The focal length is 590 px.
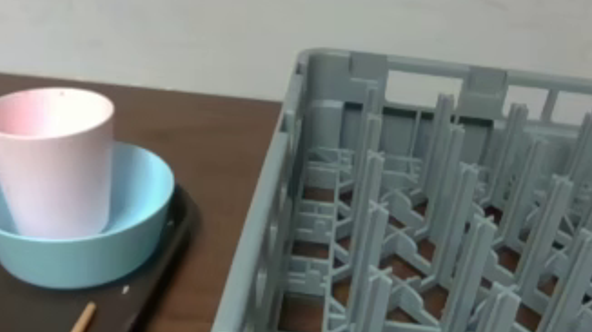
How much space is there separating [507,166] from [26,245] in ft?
1.183

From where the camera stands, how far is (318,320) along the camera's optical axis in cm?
33.1

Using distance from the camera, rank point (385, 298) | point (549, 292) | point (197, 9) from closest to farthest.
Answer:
point (385, 298) < point (549, 292) < point (197, 9)

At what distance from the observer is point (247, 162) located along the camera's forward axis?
0.495m

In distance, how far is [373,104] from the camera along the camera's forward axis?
1.576ft

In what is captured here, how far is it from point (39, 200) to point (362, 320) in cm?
19.6

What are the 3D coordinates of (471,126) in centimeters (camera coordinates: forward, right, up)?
(48.0, 14.3, 3.2)

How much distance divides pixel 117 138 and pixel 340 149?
193 mm

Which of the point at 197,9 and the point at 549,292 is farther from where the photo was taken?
the point at 197,9

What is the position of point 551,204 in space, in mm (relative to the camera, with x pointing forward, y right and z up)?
(352, 154, -23)

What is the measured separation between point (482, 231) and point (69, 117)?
251 mm

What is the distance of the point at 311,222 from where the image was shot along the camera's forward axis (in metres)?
0.406

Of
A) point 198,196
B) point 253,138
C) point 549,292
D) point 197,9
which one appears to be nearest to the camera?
point 549,292

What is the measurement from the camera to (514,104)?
473 mm

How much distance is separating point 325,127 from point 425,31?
0.546 ft

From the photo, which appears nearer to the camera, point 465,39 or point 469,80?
point 469,80

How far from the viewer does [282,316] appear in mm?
331

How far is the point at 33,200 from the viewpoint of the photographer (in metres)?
0.332

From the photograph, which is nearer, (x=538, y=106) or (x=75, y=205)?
(x=75, y=205)

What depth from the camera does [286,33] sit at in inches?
23.10

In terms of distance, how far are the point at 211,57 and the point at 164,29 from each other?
53 millimetres

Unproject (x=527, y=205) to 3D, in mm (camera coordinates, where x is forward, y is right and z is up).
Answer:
(423, 168, -29)

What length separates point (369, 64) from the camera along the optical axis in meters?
0.470
